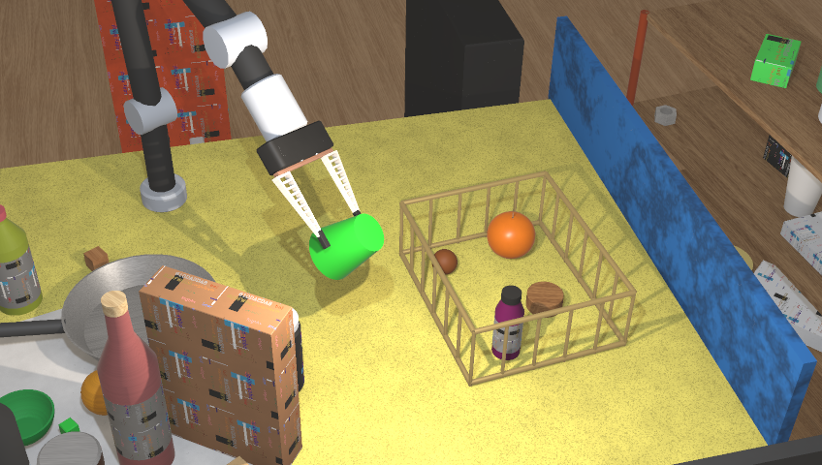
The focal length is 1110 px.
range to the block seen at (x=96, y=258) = 1.81 m
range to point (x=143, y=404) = 1.42 m
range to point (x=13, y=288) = 1.71 m
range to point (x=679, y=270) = 1.77 m
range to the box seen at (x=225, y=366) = 1.41 m
